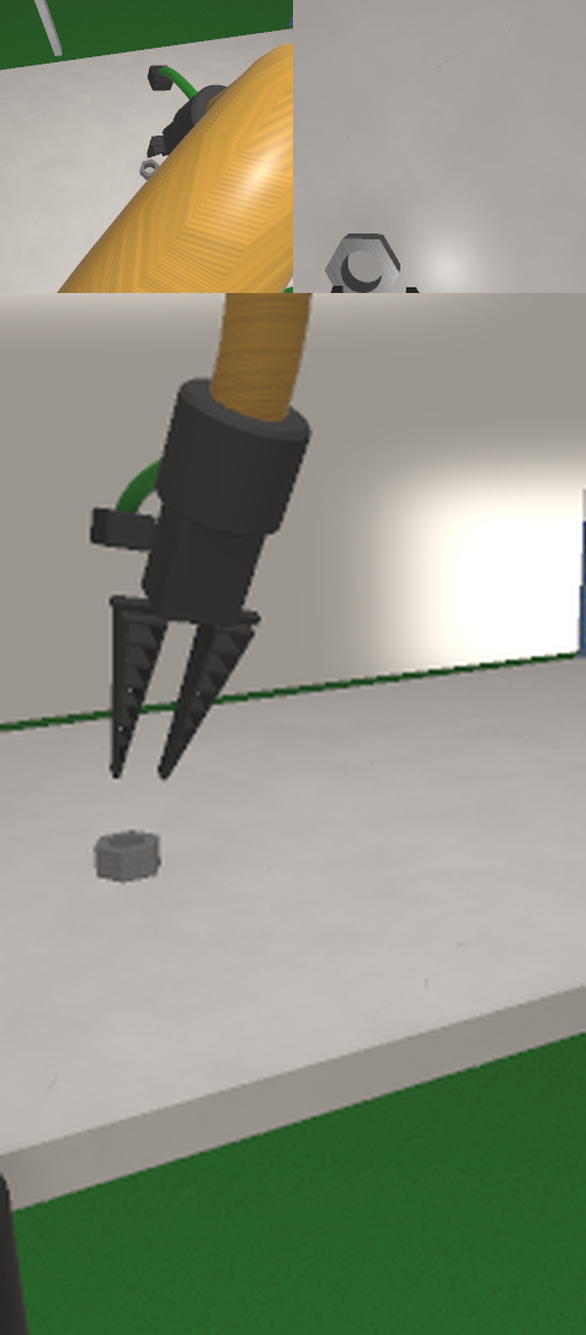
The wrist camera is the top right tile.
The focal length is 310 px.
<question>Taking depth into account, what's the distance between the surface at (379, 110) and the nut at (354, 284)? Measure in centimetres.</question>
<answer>11.2 centimeters.</answer>
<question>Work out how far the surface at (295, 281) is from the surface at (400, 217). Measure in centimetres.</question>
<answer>8.5 centimeters.</answer>
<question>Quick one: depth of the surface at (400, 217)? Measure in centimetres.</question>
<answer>19.3 centimeters.</answer>
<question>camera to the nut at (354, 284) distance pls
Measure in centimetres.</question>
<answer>17.4 centimeters.</answer>
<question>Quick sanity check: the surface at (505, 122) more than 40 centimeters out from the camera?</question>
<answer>No.</answer>
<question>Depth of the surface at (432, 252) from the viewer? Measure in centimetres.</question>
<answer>19.2 centimeters.</answer>
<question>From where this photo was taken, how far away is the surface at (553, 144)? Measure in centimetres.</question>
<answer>20.8 centimeters.</answer>
